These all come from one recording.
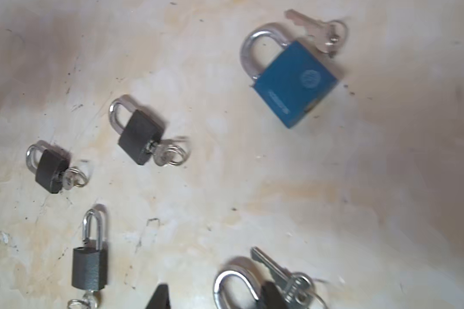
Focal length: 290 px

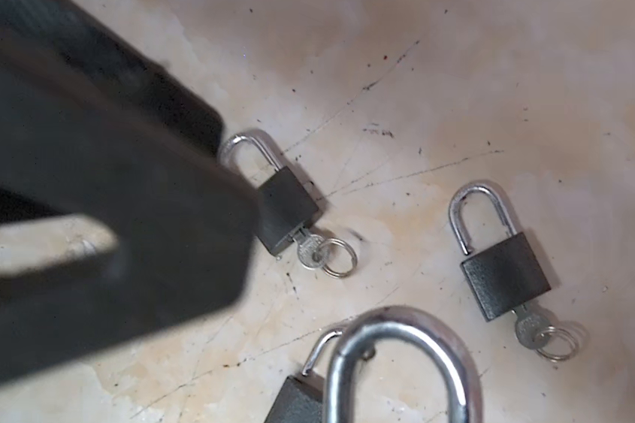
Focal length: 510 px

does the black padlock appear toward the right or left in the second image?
right
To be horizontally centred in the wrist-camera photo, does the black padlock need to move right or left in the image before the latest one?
right
